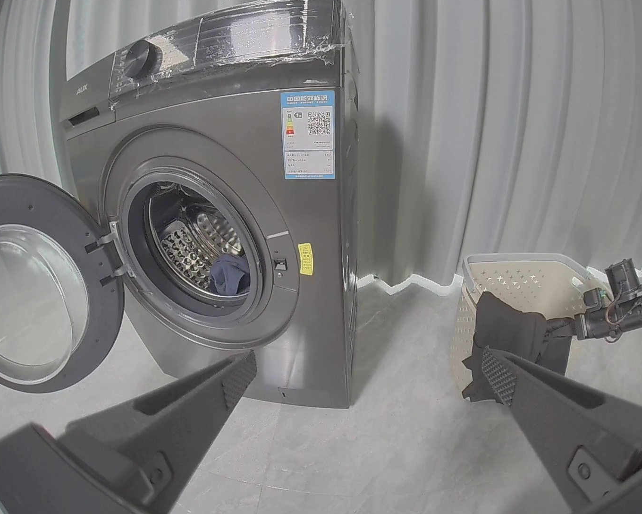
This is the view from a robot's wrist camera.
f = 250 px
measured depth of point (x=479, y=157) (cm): 76
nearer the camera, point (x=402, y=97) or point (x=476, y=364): point (x=476, y=364)
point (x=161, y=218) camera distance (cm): 62
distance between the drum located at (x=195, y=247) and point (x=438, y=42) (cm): 106
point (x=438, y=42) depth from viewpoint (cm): 59
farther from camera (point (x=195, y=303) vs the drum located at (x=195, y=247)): drum located at (x=195, y=247)
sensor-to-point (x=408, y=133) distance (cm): 71
